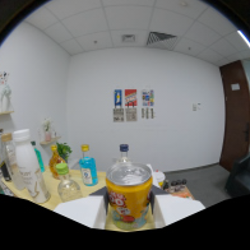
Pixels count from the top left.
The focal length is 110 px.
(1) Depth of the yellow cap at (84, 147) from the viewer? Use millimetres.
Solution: It's about 226 mm away.
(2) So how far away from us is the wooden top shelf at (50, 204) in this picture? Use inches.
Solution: Maybe 5.3 in.
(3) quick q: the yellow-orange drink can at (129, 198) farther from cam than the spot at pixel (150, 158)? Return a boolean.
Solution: False
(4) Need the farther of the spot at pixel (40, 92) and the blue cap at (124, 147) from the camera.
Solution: The spot at pixel (40, 92) sits farther back.
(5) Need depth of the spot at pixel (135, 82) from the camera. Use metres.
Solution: Looks like 1.851 m.
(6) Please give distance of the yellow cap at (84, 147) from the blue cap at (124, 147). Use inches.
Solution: It comes to 3.4 in.
